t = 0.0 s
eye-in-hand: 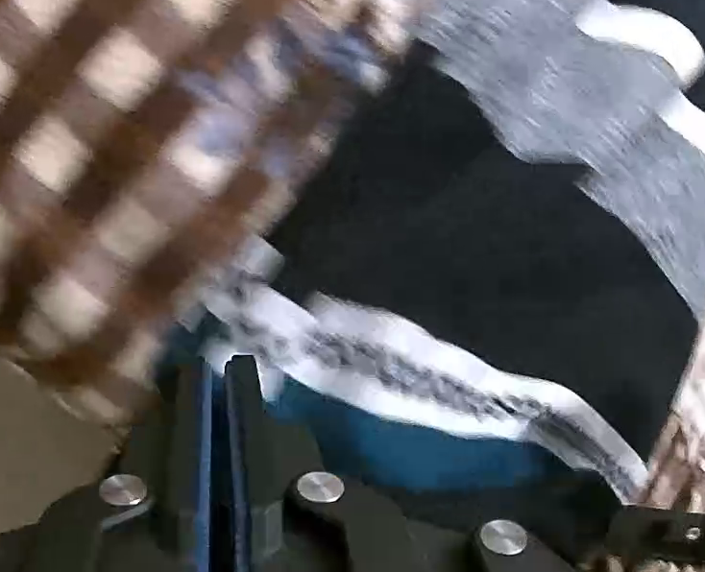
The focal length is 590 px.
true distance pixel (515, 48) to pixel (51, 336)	0.179 metres
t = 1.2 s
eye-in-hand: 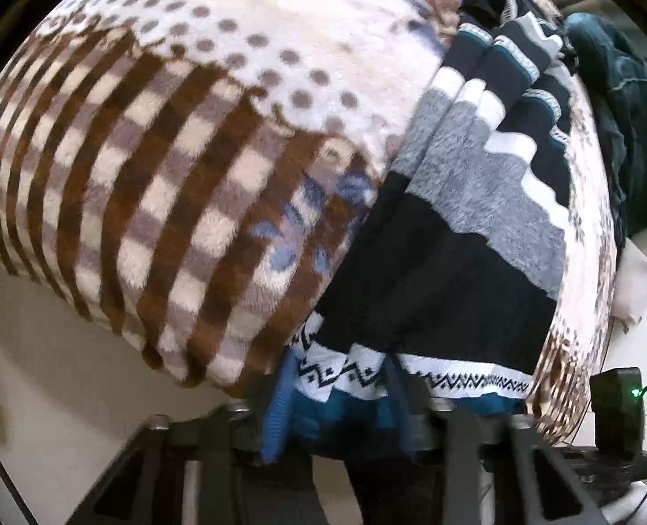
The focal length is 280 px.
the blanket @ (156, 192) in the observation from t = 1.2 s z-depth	0.098 metres
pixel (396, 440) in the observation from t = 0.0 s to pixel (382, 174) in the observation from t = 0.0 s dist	0.074 metres
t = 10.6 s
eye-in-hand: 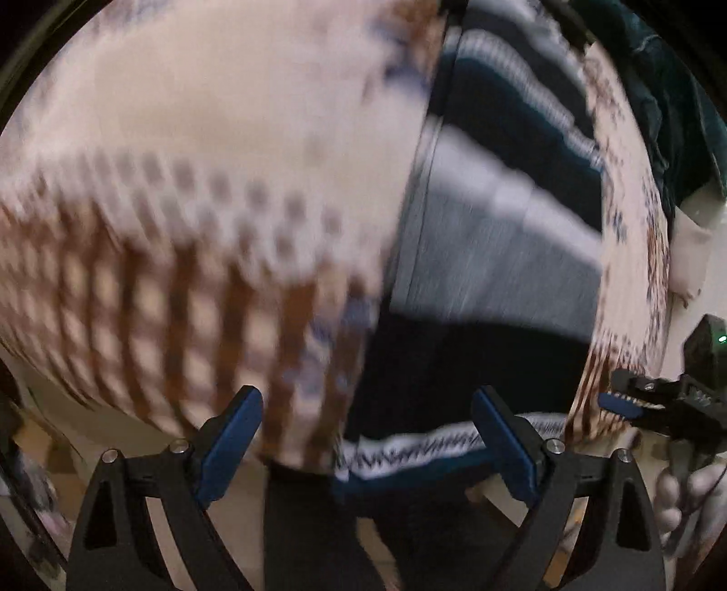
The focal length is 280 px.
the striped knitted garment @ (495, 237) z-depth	0.160 metres
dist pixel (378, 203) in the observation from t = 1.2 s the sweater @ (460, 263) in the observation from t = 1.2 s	0.056 metres
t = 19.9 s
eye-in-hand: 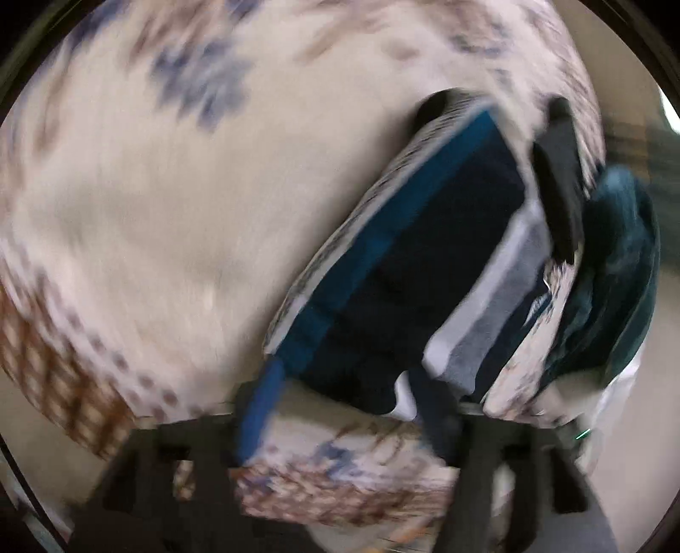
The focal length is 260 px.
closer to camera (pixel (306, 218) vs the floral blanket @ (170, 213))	the floral blanket @ (170, 213)
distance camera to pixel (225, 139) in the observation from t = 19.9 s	0.111 metres
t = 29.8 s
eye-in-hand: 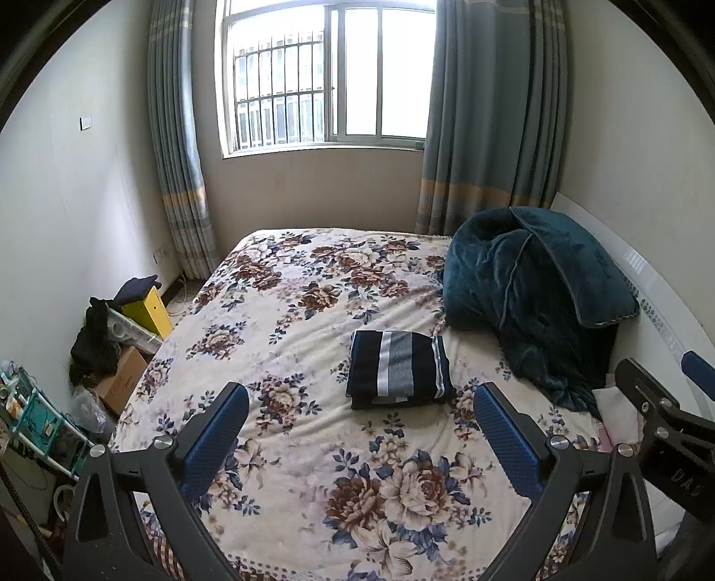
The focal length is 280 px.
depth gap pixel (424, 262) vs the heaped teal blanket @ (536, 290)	0.447 metres
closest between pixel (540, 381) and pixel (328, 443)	pixel (328, 443)
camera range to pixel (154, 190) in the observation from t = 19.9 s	0.101 metres
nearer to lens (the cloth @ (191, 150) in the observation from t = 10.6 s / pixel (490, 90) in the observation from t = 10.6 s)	the cloth @ (191, 150) in the observation from t = 10.6 s
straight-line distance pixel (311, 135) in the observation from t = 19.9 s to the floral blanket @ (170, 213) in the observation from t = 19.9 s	0.089 metres
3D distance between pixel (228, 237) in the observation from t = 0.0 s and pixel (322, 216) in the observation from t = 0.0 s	0.027 metres
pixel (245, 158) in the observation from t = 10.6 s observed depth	0.117 metres
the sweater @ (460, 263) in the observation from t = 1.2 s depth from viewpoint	0.136 metres
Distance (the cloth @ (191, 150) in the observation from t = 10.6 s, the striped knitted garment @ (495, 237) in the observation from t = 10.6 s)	0.185 metres
